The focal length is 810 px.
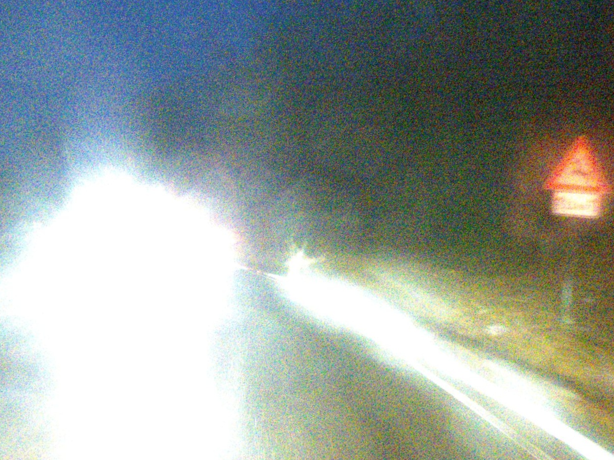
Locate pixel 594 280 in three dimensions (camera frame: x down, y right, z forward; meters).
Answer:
(1.08, 6.43, 18.22)

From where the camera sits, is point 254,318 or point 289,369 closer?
point 289,369

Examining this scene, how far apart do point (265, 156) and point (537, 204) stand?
142 feet

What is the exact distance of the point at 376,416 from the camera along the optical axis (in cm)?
782

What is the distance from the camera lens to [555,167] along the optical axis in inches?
443

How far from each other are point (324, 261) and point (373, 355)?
2345cm

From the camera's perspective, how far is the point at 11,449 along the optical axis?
6334 millimetres

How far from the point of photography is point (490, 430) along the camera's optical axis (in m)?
7.10

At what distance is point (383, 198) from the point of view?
33636 mm

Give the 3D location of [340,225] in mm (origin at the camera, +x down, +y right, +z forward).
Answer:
(-238, 1747, 42639)

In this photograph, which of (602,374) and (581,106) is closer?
(602,374)

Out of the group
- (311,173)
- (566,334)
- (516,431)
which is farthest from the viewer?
(311,173)

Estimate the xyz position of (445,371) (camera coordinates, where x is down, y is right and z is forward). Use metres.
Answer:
(1.72, 1.77, 10.39)

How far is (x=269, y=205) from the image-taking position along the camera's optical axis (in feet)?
203

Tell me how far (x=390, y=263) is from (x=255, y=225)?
39664 mm

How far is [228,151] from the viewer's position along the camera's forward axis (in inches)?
2352

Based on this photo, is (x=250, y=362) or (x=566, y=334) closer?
(x=250, y=362)

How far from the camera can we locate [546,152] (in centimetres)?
1126

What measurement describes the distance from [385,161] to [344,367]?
24.7 meters

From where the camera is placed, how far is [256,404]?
797 centimetres

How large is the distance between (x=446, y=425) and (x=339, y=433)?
1.07m

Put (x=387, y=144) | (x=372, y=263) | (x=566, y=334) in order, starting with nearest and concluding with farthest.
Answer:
(x=566, y=334) < (x=372, y=263) < (x=387, y=144)

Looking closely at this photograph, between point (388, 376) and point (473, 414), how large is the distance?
2316 millimetres
